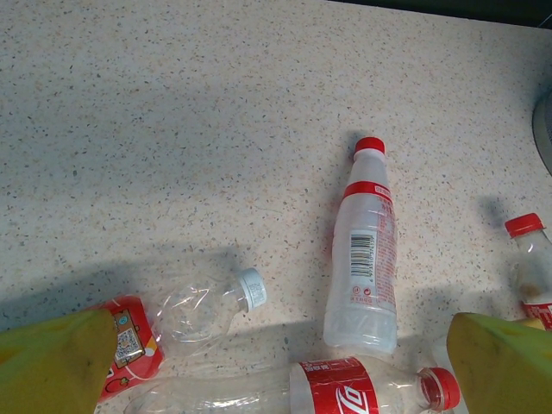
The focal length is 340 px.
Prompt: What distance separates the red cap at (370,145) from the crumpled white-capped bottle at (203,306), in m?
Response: Approximately 0.220 metres

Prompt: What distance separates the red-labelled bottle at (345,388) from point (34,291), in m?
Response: Approximately 0.241 metres

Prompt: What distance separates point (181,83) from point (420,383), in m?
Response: Approximately 0.351 metres

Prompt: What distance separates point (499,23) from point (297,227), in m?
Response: Approximately 0.475 metres

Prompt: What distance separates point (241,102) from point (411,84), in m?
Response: Approximately 0.223 metres

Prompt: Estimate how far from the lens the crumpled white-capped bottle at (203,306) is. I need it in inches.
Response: Approximately 10.9 inches

